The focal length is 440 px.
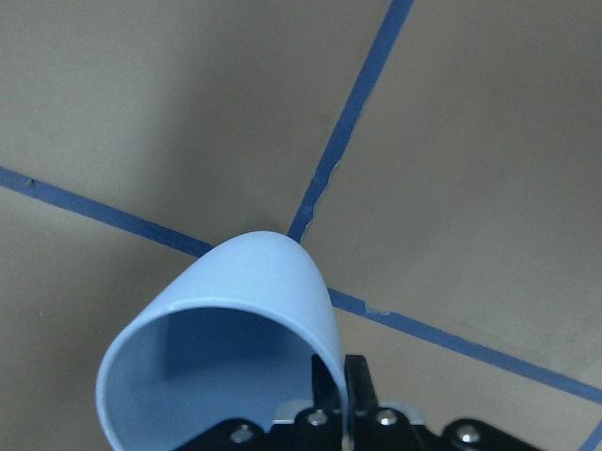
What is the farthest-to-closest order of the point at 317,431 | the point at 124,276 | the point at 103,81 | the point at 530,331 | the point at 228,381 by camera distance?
the point at 530,331
the point at 124,276
the point at 103,81
the point at 228,381
the point at 317,431

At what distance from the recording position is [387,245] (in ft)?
0.801

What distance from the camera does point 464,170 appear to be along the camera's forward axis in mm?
234

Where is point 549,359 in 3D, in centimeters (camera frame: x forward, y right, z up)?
(27.0, 15.3, -8.2)

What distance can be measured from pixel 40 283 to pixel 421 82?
23.0 cm

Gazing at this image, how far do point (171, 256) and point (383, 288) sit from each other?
0.120 meters

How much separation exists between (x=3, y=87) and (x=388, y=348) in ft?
0.811

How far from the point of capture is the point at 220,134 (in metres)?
0.223

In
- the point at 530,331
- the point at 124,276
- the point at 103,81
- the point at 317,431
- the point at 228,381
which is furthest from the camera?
the point at 530,331

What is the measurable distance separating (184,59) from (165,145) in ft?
0.141

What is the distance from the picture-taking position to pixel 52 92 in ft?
0.699

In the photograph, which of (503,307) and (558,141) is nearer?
(558,141)

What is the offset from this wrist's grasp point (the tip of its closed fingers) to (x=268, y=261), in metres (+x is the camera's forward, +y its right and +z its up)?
(0.008, -0.026, 0.044)

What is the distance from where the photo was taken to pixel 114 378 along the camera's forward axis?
0.477ft

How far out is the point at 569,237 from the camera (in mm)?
248

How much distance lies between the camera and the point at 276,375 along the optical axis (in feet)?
0.652

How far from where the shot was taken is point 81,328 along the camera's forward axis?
248 millimetres

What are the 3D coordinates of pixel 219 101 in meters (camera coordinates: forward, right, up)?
(0.218, -0.042, 0.063)

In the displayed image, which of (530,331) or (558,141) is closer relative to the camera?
(558,141)

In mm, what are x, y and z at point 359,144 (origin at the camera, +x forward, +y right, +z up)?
(228, 29, 43)

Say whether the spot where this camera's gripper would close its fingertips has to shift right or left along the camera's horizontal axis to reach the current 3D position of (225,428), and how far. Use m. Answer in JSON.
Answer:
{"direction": "left", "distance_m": 0.031}

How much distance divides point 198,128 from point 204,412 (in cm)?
13.4

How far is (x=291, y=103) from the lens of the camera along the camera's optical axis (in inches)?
8.68

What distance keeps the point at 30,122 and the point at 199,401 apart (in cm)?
16.0

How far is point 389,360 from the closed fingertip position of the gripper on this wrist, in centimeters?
11.4

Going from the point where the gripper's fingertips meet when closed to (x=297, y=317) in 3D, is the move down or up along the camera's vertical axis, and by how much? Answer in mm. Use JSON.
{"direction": "up", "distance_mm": 30}

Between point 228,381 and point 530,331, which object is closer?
point 228,381
